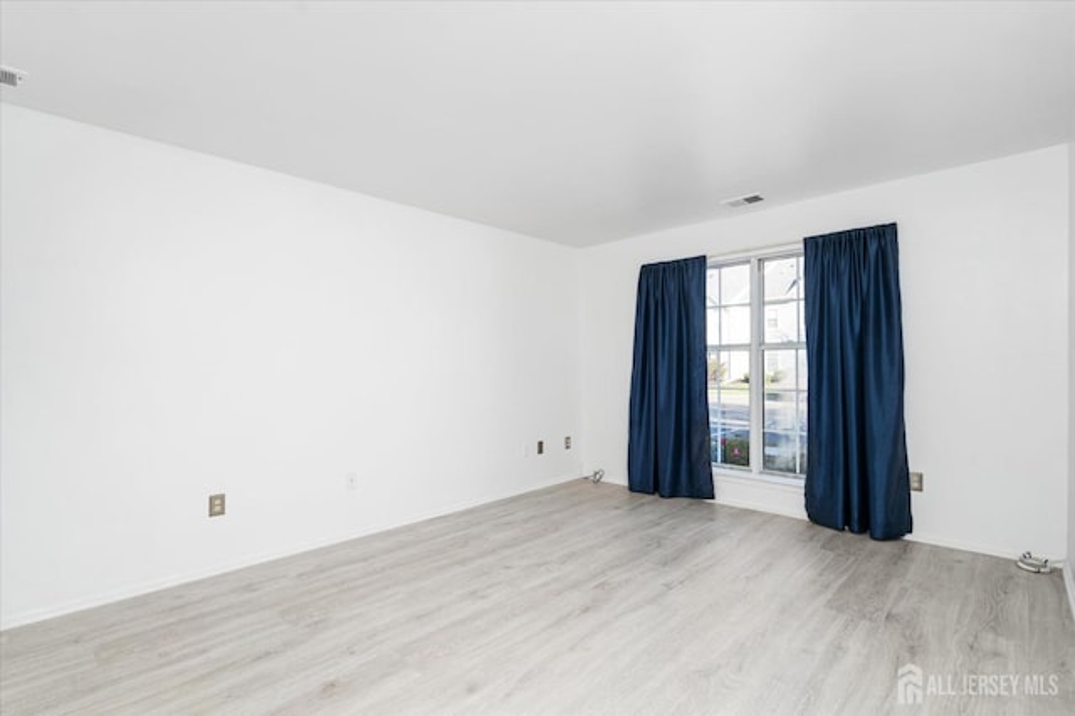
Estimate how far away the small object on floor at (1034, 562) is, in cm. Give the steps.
Endpoints: (1017, 557), (1053, 571)
True size ≈ 22.4 cm
Size in the image = √((1053 - 1017)² + (571 - 557)²) = 39 px
Focal length ≈ 530 px
Distance from the camera = focal length · true size / size in the image = 530 · 22.4 / 39 = 304.4 cm
